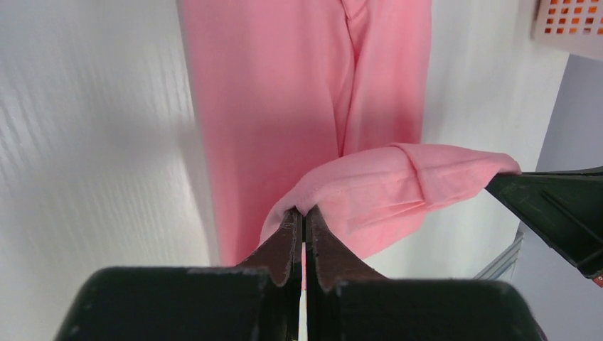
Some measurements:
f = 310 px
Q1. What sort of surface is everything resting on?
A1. A pale, whitish tabletop

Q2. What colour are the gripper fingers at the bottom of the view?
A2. Black

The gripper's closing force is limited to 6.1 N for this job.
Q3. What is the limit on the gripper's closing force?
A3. 6.1 N

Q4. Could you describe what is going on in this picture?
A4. A black gripper at the bottom of the view is pinching part of a pink cloth that lies on a pale table, with the cloth partly folded. Another black gripper-like part reaches in from the right and touches the end of the lifted fold. Part of a perforated, light-coloured object shows in the top right corner.

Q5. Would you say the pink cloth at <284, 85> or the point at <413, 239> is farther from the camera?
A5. the point at <413, 239>

